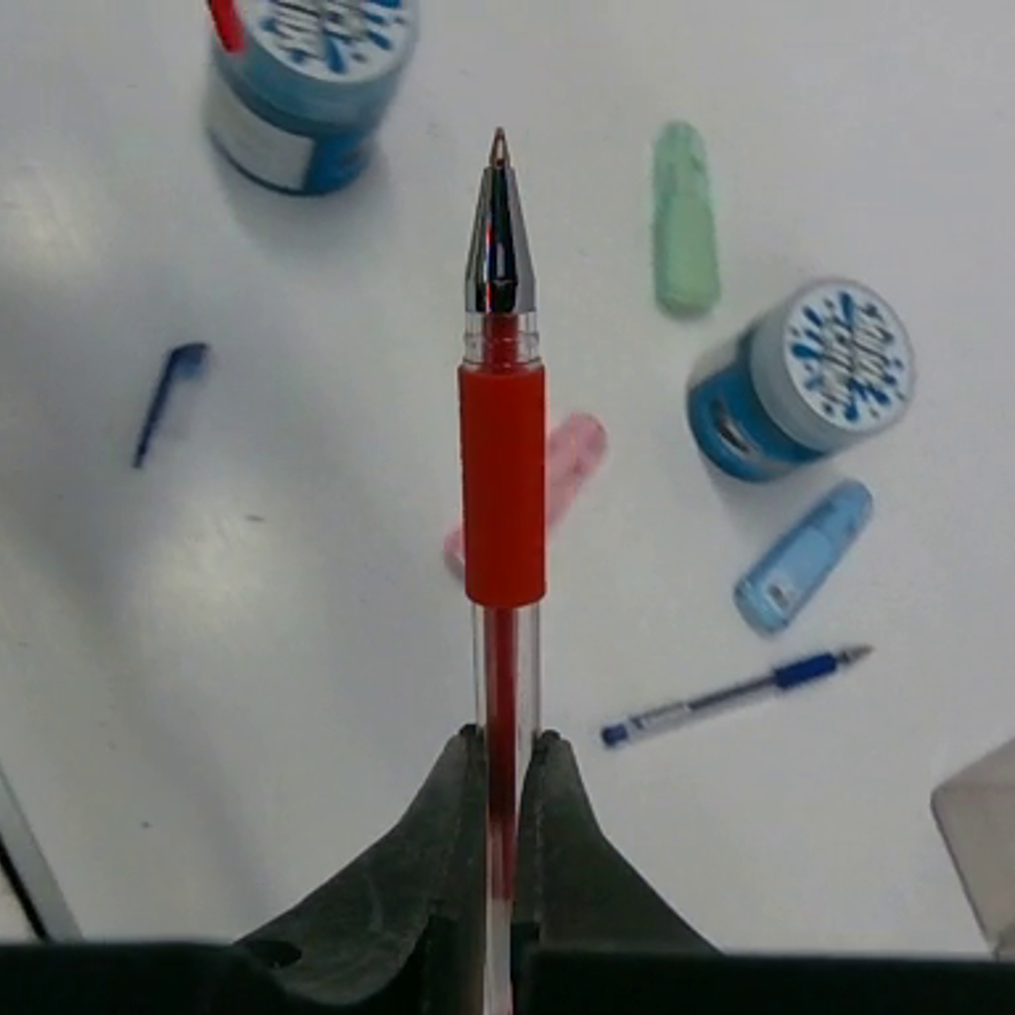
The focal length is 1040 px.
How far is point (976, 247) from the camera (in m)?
0.52
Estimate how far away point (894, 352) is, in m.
0.40
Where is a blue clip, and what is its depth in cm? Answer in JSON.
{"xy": [802, 551], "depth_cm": 44.3}
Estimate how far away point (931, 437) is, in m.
0.49
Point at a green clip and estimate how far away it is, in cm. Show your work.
Pixel: (683, 220)
Edges: (687, 125), (687, 318)
Apparent span = 318 - 125 = 193 px
Physical span ≈ 8.6 cm
Distance = focal length * physical span / apparent span = 1040 * 8.6 / 193 = 46.3 cm
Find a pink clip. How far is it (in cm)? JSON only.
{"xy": [569, 463], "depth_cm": 41.1}
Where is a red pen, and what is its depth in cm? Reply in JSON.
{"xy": [503, 450], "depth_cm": 12.0}
